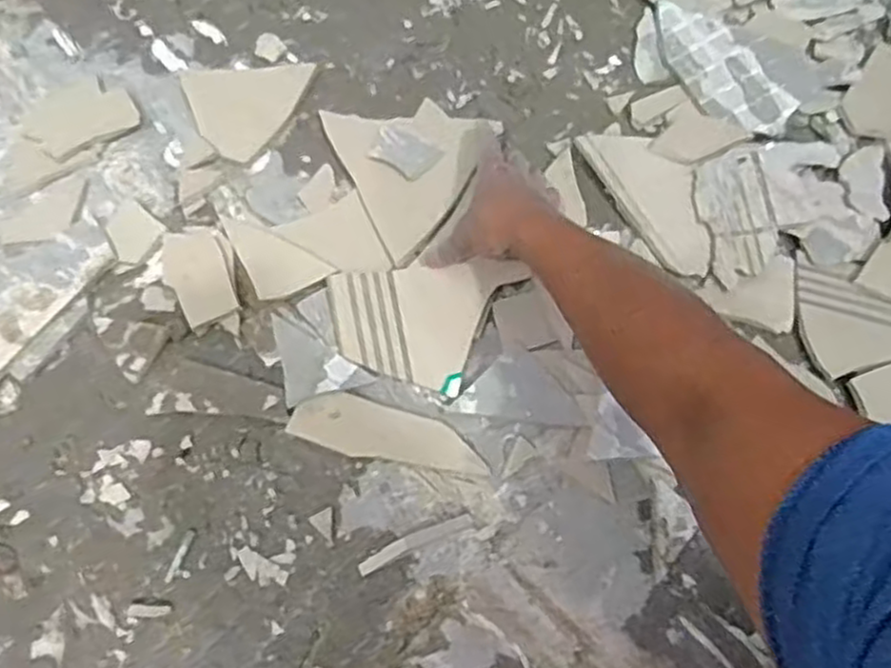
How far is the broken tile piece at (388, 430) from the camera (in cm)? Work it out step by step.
Edge pixels: (295, 408), (489, 469)
Physical span ≈ 18.1 cm
Span in the image = √((489 - 295)² + (469 - 408)²) = 203 px
Focal length ≈ 760 px
Distance from the camera = focal length × physical span / span in the image = 760 × 18.1 / 203 = 67.8 cm
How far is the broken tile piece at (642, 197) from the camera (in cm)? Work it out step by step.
Edge pixels: (605, 134), (700, 278)
Physical span ≈ 17.0 cm
Span in the image = √((700 - 605)² + (278 - 134)²) = 173 px
Distance from the camera = focal length × physical span / span in the image = 760 × 17.0 / 173 = 74.7 cm
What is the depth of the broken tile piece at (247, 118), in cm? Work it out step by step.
Edge pixels: (179, 77), (313, 77)
Physical span ≈ 13.7 cm
Span in the image = 313 - 179 = 134 px
Distance from the camera = focal length × physical span / span in the image = 760 × 13.7 / 134 = 77.7 cm
